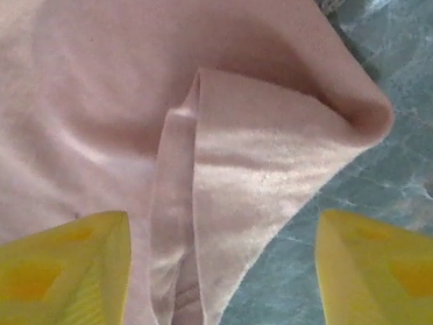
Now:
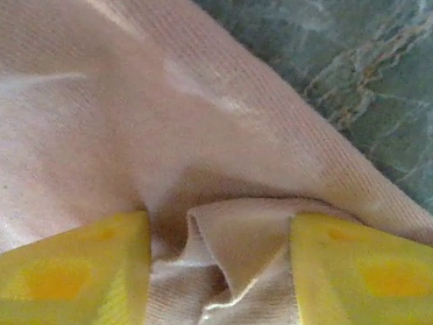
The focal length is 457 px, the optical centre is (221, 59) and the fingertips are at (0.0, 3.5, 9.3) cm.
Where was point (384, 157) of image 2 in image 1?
[359, 38]
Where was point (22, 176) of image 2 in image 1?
[105, 31]
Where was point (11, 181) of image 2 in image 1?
[96, 35]
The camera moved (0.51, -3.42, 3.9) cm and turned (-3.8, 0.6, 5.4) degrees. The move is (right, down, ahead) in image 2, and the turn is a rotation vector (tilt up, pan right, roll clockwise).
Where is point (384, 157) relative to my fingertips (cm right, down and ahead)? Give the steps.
Same point in image 1: (359, 38)
Lens distortion: small
With the camera's turn undone = (359, 38) rotated by (3.8, -0.6, -5.4) degrees = (351, -5)
Shift in y = -5 - 157 = -162 px
Pixels from centre = -5 - 59 = -64 px
Depth = (focal length × move down - pixels from centre × move ahead) / shift = (457 × (-3.42) - (-64) × 3.9) / (-162) = (-1562.94 - (-249.6)) / (-162) = -1313.34 / (-162) = 8.1 cm
Right of the camera = (x - centre x) × depth / focal length = (384 - 221) × 8.1 / 457 = 2.9 cm
Down from the camera = (y - centre y) × depth / focal length = (157 - 59) × 8.1 / 457 = 1.7 cm
Offset = (right, down, depth) - fingertips = (2.9, 1.7, 8.1) - (0.0, 3.5, 9.3) = (2.9, -1.8, -1.2) cm
Between the fingers? no
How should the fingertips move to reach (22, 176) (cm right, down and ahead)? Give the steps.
Same point in image 1: (105, 31)
Lens distortion: small
With the camera's turn undone = (105, 31) rotated by (3.8, -0.6, -5.4) degrees = (96, 12)
Shift in y = 12 - 176 = -164 px
Pixels from centre = 12 - 59 = -47 px
Depth = (focal length × move down - pixels from centre × move ahead) / shift = (457 × (-3.42) - (-47) × 3.9) / (-164) = (-1562.94 - (-183.3)) / (-164) = -1379.64 / (-164) = 8.4 cm
Right of the camera = (x - centre x) × depth / focal length = (22 - 221) × 8.4 / 457 = -3.7 cm
Down from the camera = (y - centre y) × depth / focal length = (176 - 59) × 8.4 / 457 = 2.2 cm
Offset = (right, down, depth) - fingertips = (-3.7, 2.2, 8.4) - (0.0, 3.5, 9.3) = (-3.7, -1.3, -0.9) cm
Between the fingers? maybe
